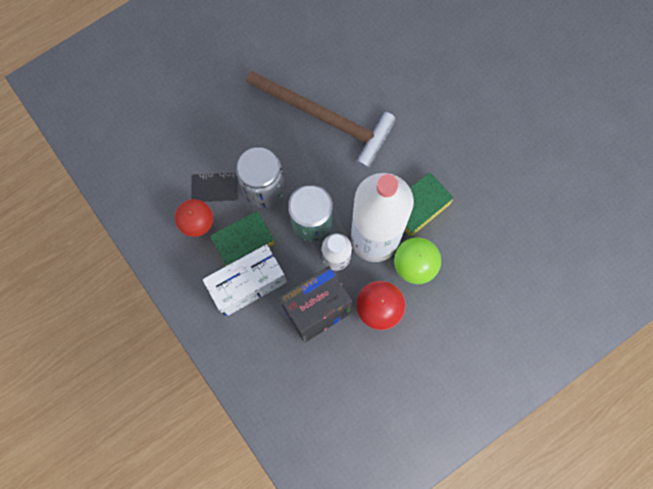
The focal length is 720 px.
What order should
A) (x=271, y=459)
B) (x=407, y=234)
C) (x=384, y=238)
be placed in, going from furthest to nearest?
1. (x=407, y=234)
2. (x=271, y=459)
3. (x=384, y=238)

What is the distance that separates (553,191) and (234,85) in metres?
0.634

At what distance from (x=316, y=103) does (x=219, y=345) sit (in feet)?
1.585

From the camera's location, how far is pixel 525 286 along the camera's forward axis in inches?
50.85

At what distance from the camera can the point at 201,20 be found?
1.421 metres

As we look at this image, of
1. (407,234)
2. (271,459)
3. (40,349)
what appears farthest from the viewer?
(40,349)

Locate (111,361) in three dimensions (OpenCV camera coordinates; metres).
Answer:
(-0.642, 0.349, 2.162)

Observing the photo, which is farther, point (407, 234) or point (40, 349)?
point (40, 349)

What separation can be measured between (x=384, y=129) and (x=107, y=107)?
0.528m

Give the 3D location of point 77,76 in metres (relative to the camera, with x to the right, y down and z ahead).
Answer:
(-0.482, -0.324, 1.395)

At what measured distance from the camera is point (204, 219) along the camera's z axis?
4.168 ft

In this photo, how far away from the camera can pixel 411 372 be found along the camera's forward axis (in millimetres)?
1258

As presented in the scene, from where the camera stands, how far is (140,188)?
1340 millimetres

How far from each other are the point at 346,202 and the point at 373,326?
24.6cm

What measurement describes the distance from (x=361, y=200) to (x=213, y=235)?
335 millimetres

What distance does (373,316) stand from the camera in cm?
121.1

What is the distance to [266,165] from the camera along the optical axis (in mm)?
1223

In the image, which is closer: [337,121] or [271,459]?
[271,459]

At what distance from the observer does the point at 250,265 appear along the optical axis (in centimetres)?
122.9

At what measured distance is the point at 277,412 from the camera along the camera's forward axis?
4.079 ft

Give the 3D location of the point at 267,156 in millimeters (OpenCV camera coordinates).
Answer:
(-100, -150, 1227)

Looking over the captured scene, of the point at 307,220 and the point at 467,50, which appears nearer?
the point at 307,220

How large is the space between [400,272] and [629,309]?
415mm
